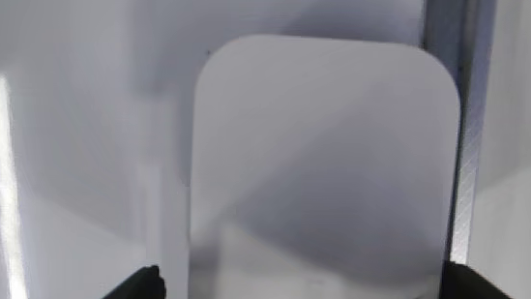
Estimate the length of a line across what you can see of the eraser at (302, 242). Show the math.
Physical span ≈ 6.1 cm
Endpoints: (190, 238), (443, 248)
Apparent span = √((443 - 190)² + (248 - 238)²) = 253 px
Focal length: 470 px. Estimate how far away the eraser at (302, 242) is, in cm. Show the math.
Distance = focal length · physical span / apparent span = 470 · 6.1 / 253 = 11.3 cm
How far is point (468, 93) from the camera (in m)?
0.131
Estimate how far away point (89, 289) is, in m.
0.155
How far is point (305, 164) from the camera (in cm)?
11.3
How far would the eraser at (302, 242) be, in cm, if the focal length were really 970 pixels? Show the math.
Distance = focal length · physical span / apparent span = 970 · 6.1 / 253 = 23.4 cm
